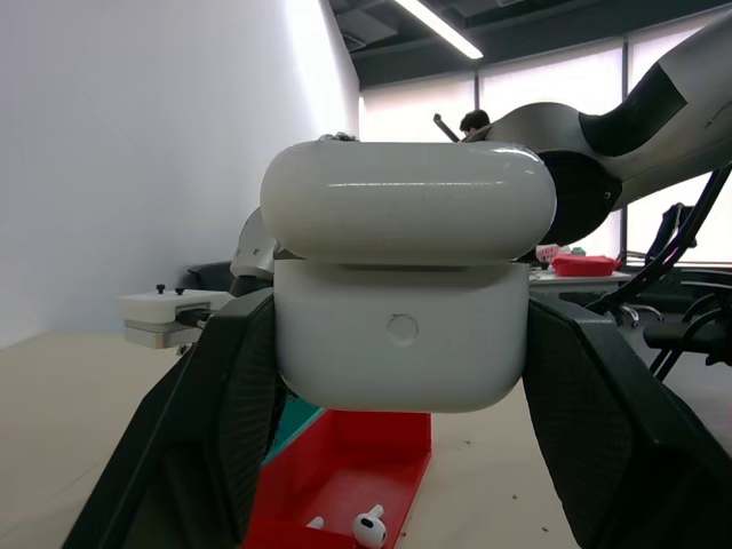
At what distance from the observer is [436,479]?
0.321 metres

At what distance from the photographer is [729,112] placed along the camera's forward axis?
23.0 centimetres

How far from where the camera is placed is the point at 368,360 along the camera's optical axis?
86 millimetres

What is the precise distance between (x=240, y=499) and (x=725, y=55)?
0.962ft

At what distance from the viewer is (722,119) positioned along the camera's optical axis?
23.2 cm

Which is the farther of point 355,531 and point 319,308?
point 355,531

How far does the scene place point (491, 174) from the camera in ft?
0.247

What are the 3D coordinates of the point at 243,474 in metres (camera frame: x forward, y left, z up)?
(0.070, 0.019, -0.031)

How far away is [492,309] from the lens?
0.275 feet

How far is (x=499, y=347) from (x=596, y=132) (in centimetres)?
22.9

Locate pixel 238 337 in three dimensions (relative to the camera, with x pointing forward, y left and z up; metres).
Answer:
(0.073, 0.021, -0.010)

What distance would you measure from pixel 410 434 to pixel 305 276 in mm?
285

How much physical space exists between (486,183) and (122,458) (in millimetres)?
68

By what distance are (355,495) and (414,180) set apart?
0.888 feet

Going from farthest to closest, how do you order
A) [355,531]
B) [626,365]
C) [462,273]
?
[355,531], [462,273], [626,365]

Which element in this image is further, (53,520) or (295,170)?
(53,520)

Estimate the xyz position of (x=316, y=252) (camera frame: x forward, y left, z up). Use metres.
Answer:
(0.082, 0.009, 0.004)

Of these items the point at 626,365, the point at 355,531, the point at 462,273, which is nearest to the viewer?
the point at 626,365

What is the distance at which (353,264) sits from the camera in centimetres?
8.6

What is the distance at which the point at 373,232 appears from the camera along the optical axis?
3.03 inches

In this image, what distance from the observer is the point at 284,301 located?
3.47 inches

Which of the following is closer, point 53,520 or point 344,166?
point 344,166

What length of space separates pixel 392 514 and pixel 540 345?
0.763ft
